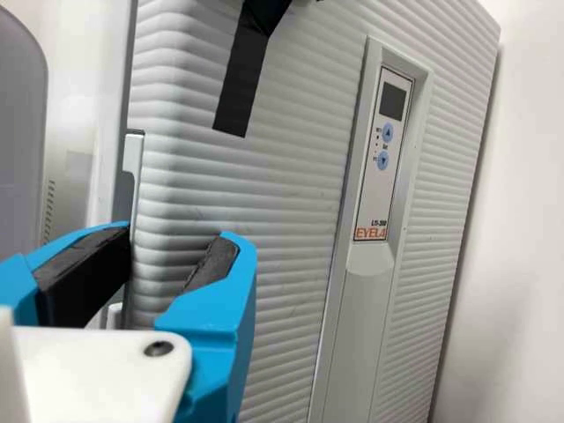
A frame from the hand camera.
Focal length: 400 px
- grey control panel (x, y): 383,159
- depth at the spot at 454,232 (cm): 36.3
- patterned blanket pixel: Patterned blanket not found
